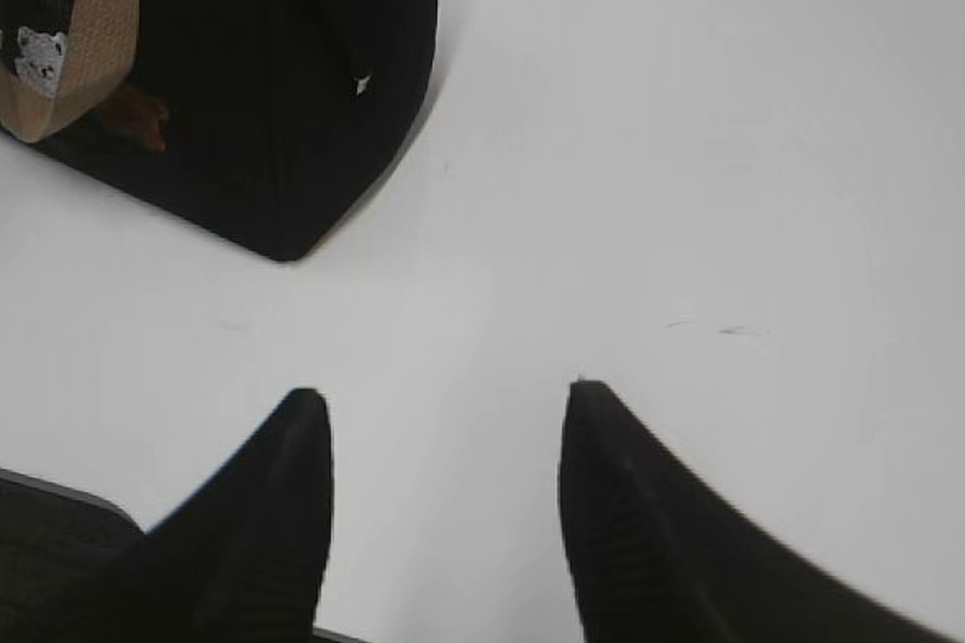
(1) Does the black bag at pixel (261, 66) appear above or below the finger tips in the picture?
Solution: above
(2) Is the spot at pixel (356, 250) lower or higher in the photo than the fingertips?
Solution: higher
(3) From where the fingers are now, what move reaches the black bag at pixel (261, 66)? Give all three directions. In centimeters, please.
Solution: 7.1 left; 1.9 up; 22.9 forward
